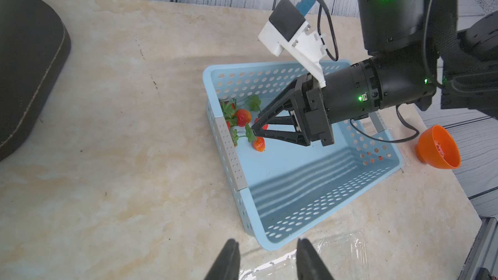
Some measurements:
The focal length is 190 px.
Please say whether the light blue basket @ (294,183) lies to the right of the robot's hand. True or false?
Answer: true
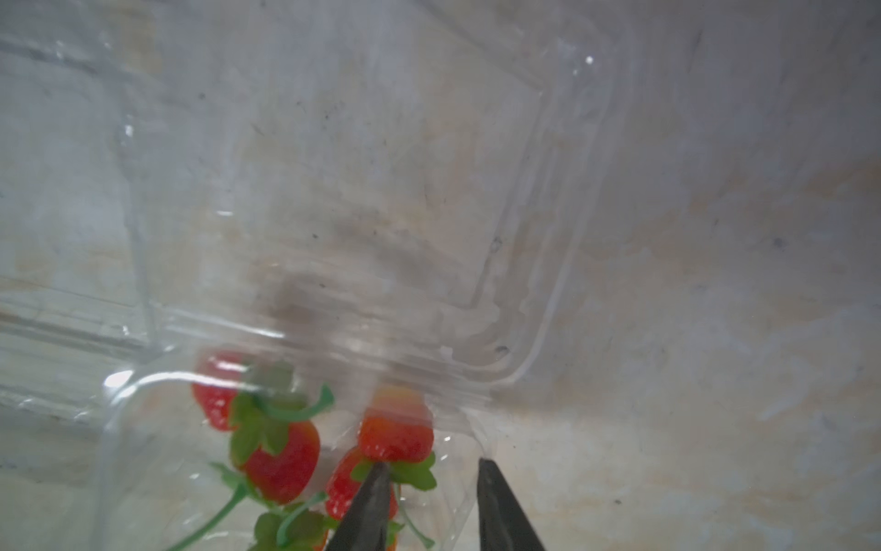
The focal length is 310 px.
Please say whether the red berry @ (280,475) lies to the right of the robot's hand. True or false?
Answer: false
